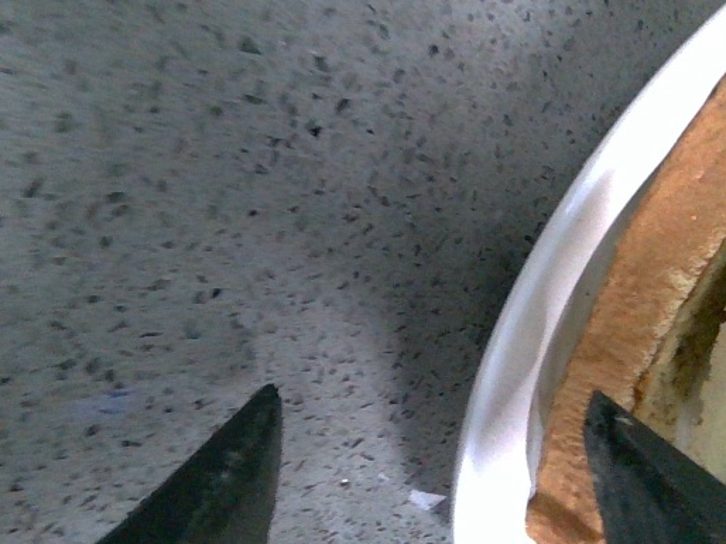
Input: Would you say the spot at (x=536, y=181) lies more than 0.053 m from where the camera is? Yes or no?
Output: Yes
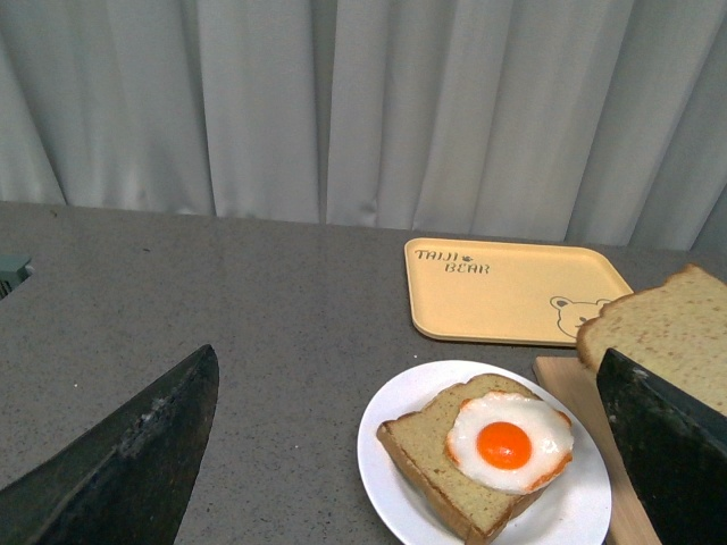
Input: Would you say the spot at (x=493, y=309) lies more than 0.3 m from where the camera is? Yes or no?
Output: Yes
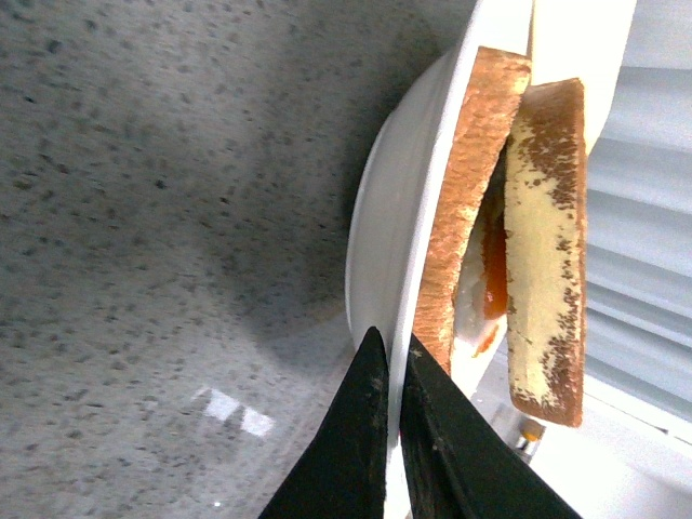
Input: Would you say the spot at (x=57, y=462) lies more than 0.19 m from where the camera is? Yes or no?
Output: No
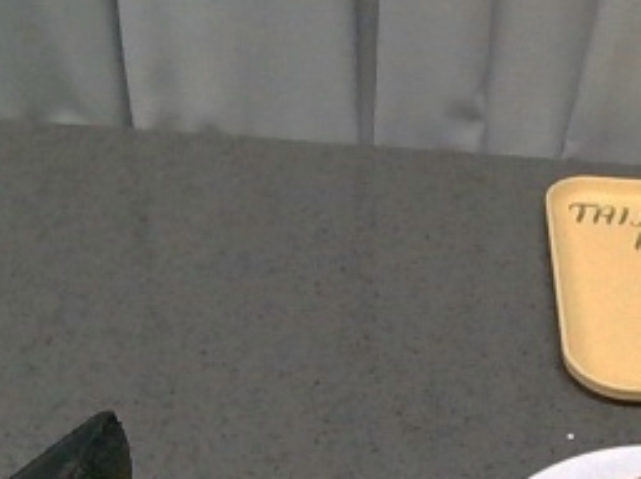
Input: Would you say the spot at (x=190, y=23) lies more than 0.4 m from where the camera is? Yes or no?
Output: Yes
